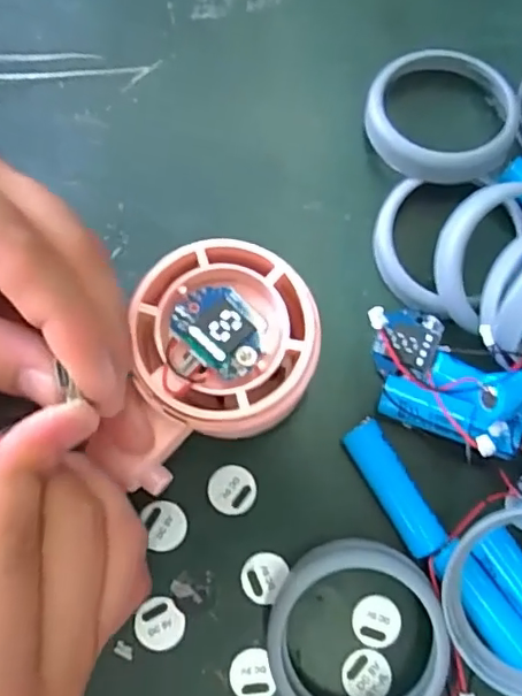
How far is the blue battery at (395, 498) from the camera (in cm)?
22.5
